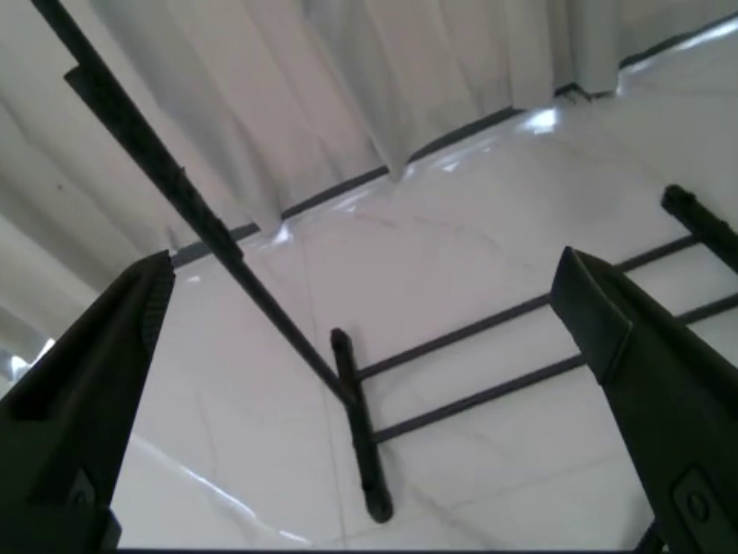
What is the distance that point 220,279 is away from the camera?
53.55 inches

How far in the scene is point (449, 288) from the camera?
3.512 ft

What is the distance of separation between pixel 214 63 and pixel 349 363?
2.507ft

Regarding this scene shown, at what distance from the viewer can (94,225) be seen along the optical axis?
4.345 feet

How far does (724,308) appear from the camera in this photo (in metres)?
0.84

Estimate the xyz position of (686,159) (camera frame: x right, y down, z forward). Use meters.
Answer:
(0.646, -0.241, 1.072)

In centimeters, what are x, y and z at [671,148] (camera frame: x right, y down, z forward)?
(63.6, -27.2, 110.5)

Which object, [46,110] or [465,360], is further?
[46,110]

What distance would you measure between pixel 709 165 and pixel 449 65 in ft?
2.01

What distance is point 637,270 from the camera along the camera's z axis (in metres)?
0.94

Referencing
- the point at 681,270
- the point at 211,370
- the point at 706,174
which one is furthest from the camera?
the point at 211,370

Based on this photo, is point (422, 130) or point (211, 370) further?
point (422, 130)

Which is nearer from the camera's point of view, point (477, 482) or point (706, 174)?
point (477, 482)

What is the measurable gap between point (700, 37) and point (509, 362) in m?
1.01

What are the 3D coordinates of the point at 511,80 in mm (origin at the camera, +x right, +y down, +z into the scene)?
(359, -500, 1302)

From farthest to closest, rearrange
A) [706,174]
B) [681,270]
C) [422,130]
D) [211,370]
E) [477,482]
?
1. [422,130]
2. [211,370]
3. [706,174]
4. [681,270]
5. [477,482]

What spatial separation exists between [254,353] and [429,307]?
422 millimetres

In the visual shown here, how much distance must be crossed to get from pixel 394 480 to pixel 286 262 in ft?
2.19

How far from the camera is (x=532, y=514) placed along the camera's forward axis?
74.1 centimetres

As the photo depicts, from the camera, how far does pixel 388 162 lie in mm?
1341

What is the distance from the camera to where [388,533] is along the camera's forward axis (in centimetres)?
78.8

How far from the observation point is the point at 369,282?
3.827 feet

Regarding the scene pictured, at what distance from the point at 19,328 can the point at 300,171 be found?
97.6cm
